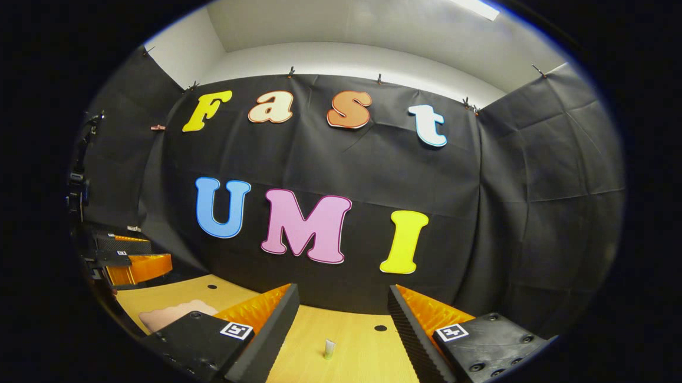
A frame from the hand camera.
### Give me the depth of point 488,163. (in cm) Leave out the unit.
68.4

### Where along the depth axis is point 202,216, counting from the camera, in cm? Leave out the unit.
73.8

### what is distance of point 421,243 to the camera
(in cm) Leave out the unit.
68.4

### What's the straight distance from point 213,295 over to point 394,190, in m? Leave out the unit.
1.017

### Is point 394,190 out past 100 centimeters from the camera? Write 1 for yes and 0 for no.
0

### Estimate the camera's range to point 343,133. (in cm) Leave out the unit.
76.3

